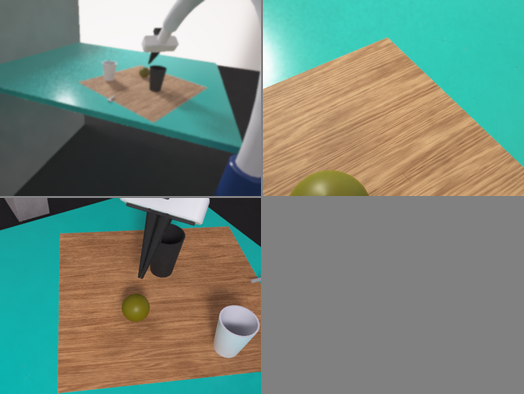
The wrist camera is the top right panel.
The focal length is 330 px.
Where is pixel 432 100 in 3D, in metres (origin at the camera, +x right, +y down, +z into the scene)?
(0.036, 0.002, 0.310)

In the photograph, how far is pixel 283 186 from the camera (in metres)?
0.240

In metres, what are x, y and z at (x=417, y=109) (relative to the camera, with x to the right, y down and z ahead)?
(0.022, 0.011, 0.301)

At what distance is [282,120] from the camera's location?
27.9 centimetres

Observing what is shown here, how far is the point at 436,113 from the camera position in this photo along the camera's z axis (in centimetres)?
30.1

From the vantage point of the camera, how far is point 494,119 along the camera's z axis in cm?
30.5

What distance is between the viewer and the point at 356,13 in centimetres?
38.9

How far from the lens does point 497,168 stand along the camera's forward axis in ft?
0.887

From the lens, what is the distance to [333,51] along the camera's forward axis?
0.343 meters

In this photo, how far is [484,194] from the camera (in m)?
0.255

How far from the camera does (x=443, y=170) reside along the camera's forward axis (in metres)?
0.264
